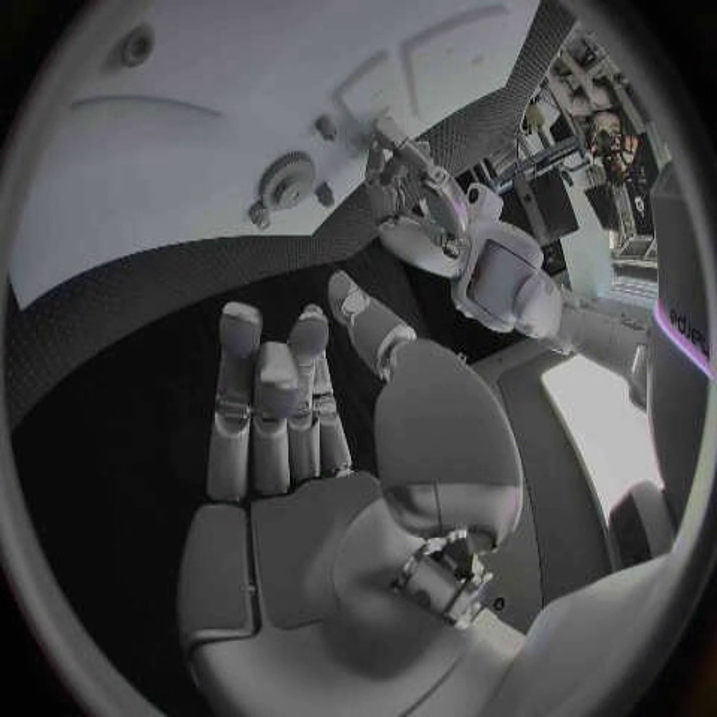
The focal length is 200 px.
<question>Identify whichever of the surface at (280, 247) and the surface at (283, 205) lies farther from the camera.</question>
<answer>surface at (280, 247)</answer>
<question>Identify whichever of the surface at (229, 184) and the surface at (492, 168) lies farther from the camera.</question>
<answer>surface at (492, 168)</answer>
<question>Identify whichever of the surface at (344, 187) and the surface at (226, 159) lies farther from the camera.</question>
<answer>surface at (344, 187)</answer>
<question>How far are the surface at (280, 247) and the surface at (211, 230) from each other in m? Digits only.</question>
<answer>0.168</answer>
<question>How far does the camera sit from the surface at (211, 230) in m? Digits only.</question>
<answer>0.156</answer>
<question>dist the surface at (283, 205) to the surface at (226, 159) in m? Digits only.</question>
<answer>0.073</answer>
<question>How far off is the surface at (344, 187) from the surface at (229, 184) in m? Digits only.</question>
<answer>0.182</answer>
